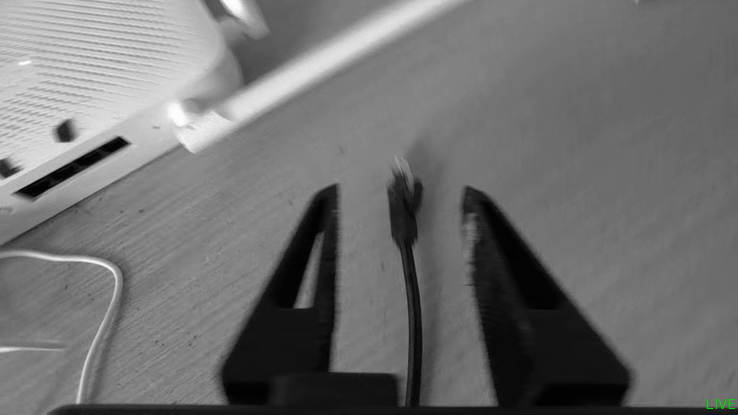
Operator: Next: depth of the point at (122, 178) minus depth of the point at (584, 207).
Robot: 3.3 cm
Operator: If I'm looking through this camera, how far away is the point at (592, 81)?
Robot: 18.6 cm
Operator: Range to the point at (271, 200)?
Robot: 18.7 cm
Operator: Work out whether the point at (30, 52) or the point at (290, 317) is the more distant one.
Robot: The point at (30, 52)
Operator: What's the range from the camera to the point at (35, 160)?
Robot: 16.8 cm
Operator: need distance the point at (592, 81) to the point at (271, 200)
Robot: 17.2 cm
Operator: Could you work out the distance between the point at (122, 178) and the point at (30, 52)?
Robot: 7.2 cm
